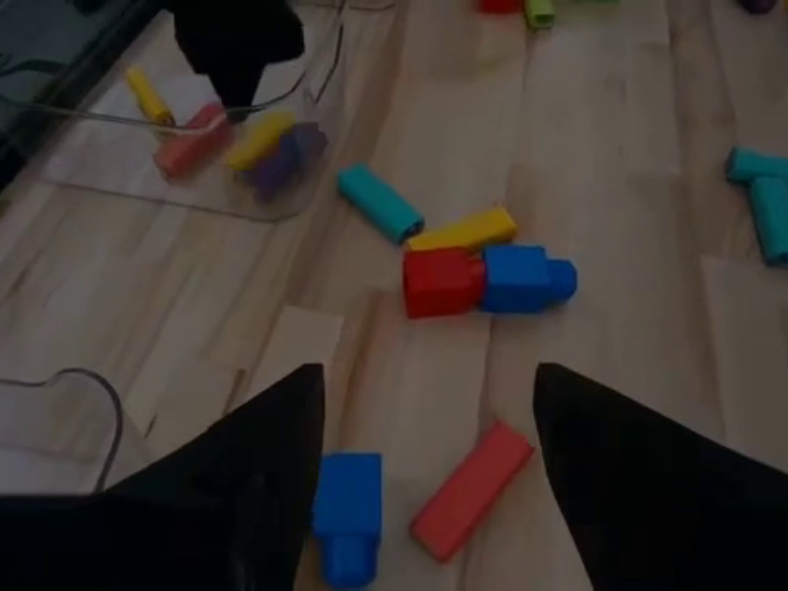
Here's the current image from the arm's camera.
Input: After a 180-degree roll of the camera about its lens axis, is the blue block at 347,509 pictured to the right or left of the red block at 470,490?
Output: right
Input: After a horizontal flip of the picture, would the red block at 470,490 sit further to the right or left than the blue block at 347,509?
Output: left
